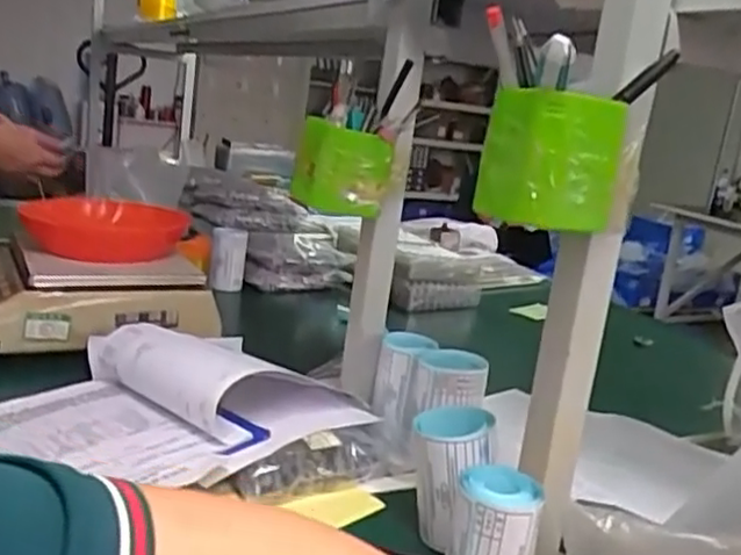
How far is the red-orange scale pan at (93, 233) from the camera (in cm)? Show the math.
Edges: (17, 215), (187, 231)
Physical size ~ 23.3 cm
Apparent size = sqrt((187 - 17)**2 + (231 - 215)**2) = 171 px
Focal length ~ 750 px
Depth = focal length * physical size / apparent size = 750 * 23.3 / 171 = 102.2 cm
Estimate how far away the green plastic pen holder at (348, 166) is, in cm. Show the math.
Edges: (295, 157), (388, 184)
Physical size ~ 9.8 cm
Apparent size = sqrt((388 - 295)**2 + (184 - 157)**2) = 97 px
Depth = focal length * physical size / apparent size = 750 * 9.8 / 97 = 75.8 cm
